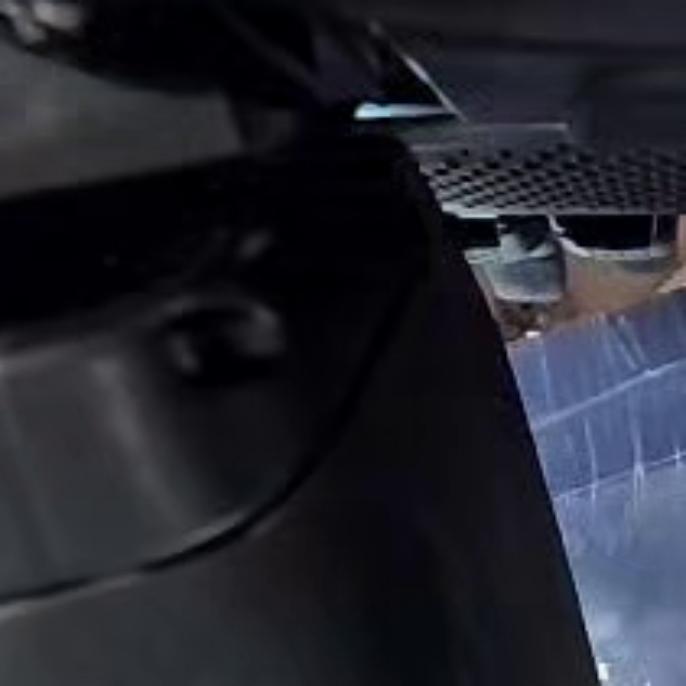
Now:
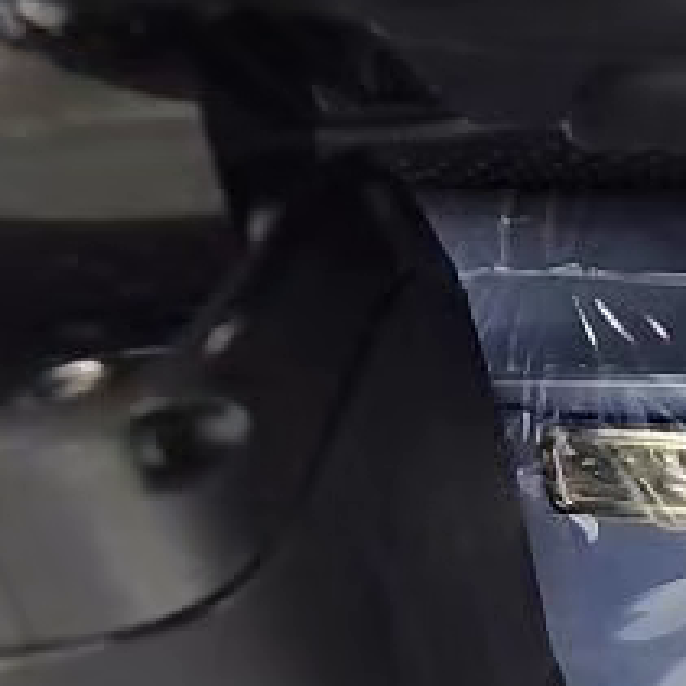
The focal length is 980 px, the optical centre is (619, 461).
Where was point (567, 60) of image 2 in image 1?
on the gripper
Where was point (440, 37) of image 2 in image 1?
on the gripper
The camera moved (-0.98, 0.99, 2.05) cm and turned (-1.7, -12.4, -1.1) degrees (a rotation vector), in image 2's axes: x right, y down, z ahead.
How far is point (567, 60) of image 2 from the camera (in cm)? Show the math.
In image 1: it moves with the camera, so can't triangulate
Depth by eye ≈ 5.3 cm
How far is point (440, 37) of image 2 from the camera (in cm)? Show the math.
In image 1: it moves with the camera, so can't triangulate
Depth by eye ≈ 5.1 cm
